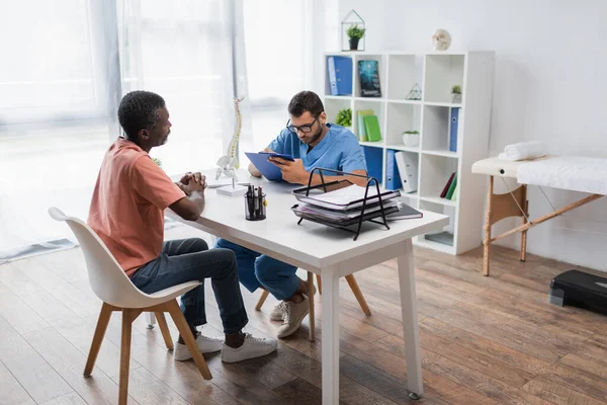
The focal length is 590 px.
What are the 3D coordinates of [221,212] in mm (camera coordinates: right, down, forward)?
(-317, 37, 2254)

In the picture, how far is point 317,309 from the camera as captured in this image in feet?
9.87

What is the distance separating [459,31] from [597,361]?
2335mm

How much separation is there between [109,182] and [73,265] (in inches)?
73.4

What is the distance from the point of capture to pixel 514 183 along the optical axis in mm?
3773

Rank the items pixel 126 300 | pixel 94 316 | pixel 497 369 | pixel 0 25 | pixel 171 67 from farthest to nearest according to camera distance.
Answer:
pixel 171 67, pixel 0 25, pixel 94 316, pixel 497 369, pixel 126 300

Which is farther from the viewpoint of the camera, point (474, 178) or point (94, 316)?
point (474, 178)

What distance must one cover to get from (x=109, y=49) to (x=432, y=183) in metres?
2.39

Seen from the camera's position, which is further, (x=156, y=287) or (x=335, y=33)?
(x=335, y=33)

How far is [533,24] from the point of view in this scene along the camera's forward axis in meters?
3.56

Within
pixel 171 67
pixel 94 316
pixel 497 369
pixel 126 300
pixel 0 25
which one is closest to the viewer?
pixel 126 300

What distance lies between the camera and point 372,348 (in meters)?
2.61

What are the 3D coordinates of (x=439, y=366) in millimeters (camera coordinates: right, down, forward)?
(569, 684, 2451)

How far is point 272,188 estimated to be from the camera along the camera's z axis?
8.59ft

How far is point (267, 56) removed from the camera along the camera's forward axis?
480cm

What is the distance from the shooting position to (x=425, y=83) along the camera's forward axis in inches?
150

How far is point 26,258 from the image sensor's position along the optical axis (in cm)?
379

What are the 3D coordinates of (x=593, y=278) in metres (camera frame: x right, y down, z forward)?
(1.53, 0.40, 3.09)

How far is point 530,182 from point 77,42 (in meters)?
2.96

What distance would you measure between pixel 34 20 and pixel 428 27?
2.59 metres

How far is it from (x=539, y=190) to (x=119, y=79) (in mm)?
2896

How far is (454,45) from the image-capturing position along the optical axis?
3.98m
